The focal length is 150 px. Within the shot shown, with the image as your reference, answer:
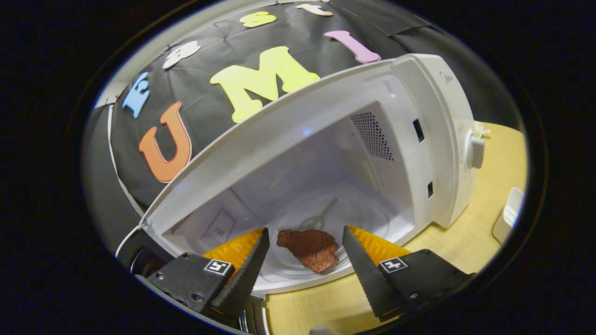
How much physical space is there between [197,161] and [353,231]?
149 mm

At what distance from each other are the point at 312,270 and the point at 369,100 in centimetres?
23.3

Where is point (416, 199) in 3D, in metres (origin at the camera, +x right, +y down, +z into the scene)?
(0.129, 0.036, 0.123)

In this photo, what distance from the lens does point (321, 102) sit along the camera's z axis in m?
0.088

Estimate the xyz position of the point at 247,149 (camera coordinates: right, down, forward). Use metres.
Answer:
(-0.034, -0.016, 0.092)

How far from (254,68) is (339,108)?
57.3 centimetres

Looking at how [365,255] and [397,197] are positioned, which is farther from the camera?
[397,197]

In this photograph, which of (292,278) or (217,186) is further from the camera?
(292,278)

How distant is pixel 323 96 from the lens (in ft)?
0.282

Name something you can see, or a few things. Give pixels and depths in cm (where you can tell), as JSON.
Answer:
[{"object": "food", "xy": [310, 248], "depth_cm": 19.4}, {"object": "glass turntable", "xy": [325, 219]}]

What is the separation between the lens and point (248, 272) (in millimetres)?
71

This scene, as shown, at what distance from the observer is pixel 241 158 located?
0.093 metres

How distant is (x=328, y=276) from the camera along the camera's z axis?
0.153m

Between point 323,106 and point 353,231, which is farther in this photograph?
point 353,231

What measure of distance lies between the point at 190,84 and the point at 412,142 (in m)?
0.719

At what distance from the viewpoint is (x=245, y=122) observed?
8.6 centimetres

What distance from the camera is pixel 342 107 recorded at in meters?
0.090

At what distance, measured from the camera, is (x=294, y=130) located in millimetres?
92
